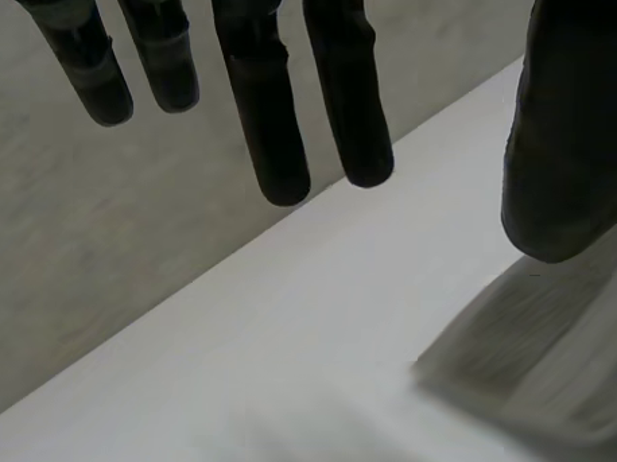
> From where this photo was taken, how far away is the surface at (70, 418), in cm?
49.9 cm
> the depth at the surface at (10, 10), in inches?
23.2 in
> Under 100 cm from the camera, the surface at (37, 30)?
yes
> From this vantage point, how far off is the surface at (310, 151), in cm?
76.0 cm
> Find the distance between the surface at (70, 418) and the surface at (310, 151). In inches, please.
17.8 in
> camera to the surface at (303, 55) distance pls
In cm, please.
74.0 cm
